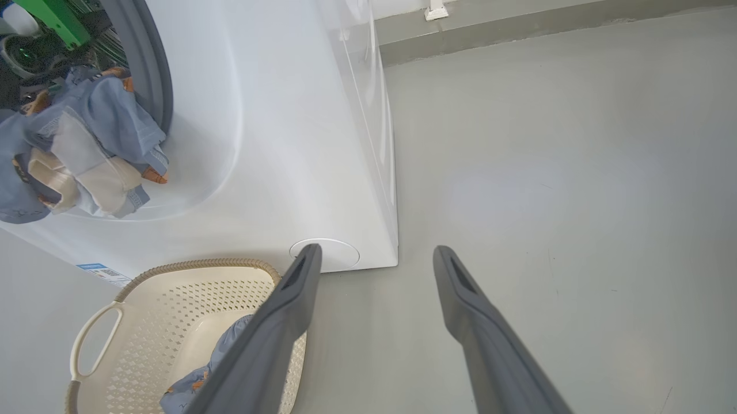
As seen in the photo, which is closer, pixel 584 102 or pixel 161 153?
pixel 161 153

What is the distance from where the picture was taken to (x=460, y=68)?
820mm

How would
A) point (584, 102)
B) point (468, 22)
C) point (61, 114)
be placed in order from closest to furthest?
point (61, 114)
point (584, 102)
point (468, 22)

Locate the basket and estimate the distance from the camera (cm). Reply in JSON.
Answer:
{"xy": [173, 299], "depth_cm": 45.4}

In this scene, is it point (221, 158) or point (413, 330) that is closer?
point (221, 158)

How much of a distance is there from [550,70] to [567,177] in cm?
39.0

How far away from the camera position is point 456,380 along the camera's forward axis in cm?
35.5

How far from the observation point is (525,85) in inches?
27.58

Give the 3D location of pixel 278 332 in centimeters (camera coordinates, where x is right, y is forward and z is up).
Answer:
(-2.1, 6.7, -3.0)

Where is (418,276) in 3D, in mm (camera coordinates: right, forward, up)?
(82, 453, -112)

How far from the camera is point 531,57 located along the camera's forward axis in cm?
77.6

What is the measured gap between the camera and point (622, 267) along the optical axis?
15.27 inches

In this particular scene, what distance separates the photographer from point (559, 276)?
1.319 feet

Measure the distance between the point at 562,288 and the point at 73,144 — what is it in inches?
22.47

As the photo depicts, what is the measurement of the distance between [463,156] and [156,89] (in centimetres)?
52.7

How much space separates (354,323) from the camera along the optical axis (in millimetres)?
432

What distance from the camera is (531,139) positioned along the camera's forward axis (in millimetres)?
582

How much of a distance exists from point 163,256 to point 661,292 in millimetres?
724
